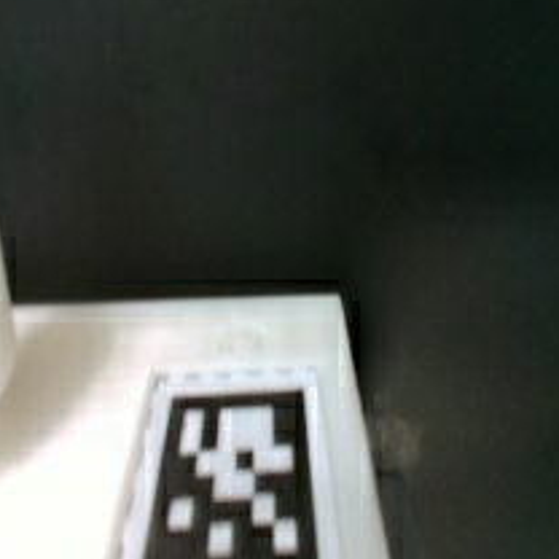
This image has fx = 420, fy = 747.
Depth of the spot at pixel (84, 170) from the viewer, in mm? 80
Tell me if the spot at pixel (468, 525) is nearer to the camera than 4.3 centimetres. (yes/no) no
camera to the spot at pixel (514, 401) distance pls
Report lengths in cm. 9.4
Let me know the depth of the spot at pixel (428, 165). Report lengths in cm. 8.1
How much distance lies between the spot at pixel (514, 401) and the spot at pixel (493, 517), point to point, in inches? 0.7
